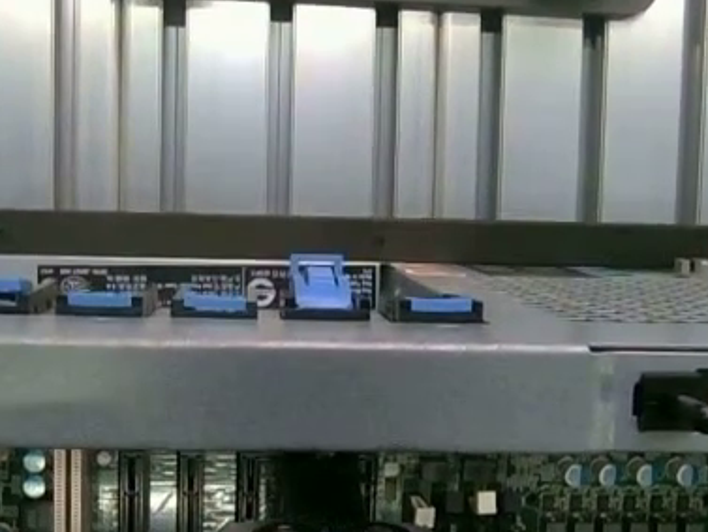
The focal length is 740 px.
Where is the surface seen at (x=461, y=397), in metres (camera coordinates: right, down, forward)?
(0.016, 0.020, 0.114)

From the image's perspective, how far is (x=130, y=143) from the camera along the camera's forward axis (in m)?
0.266

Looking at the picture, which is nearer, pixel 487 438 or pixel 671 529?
pixel 487 438

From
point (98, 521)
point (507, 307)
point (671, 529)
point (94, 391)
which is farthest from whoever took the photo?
point (671, 529)

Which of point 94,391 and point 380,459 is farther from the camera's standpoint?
point 380,459

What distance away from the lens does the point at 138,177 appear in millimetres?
267

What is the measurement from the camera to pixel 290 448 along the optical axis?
112mm

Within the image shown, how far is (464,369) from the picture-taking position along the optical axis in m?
0.114

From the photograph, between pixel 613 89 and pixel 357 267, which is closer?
pixel 357 267

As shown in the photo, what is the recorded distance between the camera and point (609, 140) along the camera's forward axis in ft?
0.959

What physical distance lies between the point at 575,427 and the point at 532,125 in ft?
0.625

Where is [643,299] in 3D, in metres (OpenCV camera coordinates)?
(0.069, 0.008, 0.184)

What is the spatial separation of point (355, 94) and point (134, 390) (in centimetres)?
19.2

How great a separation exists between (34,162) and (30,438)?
0.595 ft

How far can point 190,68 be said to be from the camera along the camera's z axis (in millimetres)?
267

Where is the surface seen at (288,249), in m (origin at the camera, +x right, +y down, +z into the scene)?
(-0.024, -0.006, 0.262)

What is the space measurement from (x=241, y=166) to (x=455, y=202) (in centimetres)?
8.2

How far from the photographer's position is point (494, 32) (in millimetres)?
284

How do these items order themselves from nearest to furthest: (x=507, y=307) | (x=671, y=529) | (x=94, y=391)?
(x=94, y=391)
(x=507, y=307)
(x=671, y=529)

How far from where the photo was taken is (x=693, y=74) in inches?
11.61

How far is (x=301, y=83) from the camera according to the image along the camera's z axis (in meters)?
0.274

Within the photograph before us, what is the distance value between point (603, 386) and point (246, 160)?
18.3 centimetres

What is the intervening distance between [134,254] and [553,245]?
0.491ft
